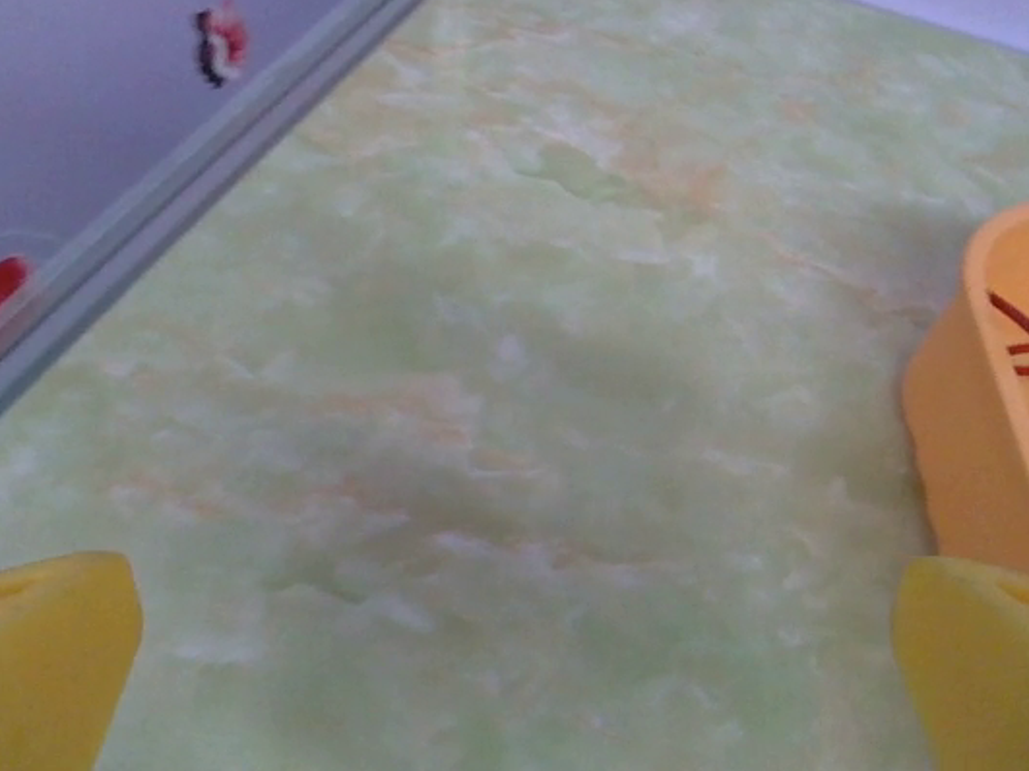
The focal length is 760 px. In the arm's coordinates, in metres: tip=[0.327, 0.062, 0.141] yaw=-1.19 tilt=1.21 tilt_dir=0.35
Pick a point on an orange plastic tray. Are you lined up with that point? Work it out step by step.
Orange plastic tray: pixel (981, 421)
Where the gripper would land if it went straight down: (466, 741)
Offset right in the image ≈ 0.131 m
Offset up in the image ≈ 0.071 m
Image right, in the arm's axes = (cos(yaw), sin(yaw)) = (cos(-1.19), sin(-1.19)) = (0.372, -0.928)
Image up, in the arm's axes = (-sin(yaw), cos(yaw)) = (0.928, 0.372)
Move = offset right × image right + offset up × image up = 0.131 × (0.372, -0.928) + 0.071 × (0.928, 0.372) = (0.115, -0.095) m
New position = tip + move = (0.327, 0.062) + (0.115, -0.095) = (0.442, -0.033) m
Length of the move = √(0.115² + (-0.095)²) = 0.149 m
Lined up (within 0.02 m)? 0.149 ≥ 0.02, so no
